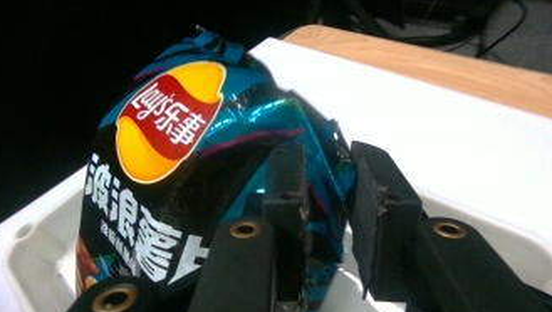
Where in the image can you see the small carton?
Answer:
no small carton in this image
In this picture, how far from the camera is the spot at <500, 212> in metres?
Answer:
0.230
Give a pixel on the bag, and its distance along the optical axis in metres.
Answer:
<187, 150>, 0.120 m
